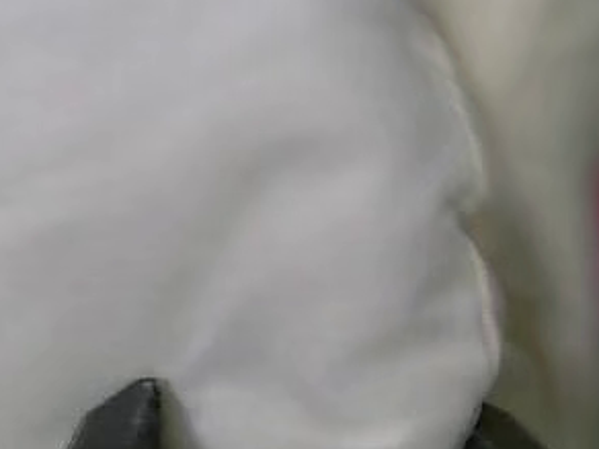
The 3D distance between the quilt at (78, 126) and the spot at (89, 206) comes to 11 millimetres.
In camera coordinates, the quilt at (78, 126) has a depth of 110 millimetres.
From the lens, the spot at (197, 48) is about 109 millimetres away.
Measured from the camera, the spot at (83, 154) is 110 millimetres away.
From where the picture was taken, the spot at (238, 52) is about 108 millimetres away.
The spot at (185, 206) appears at a camera distance of 106 millimetres.
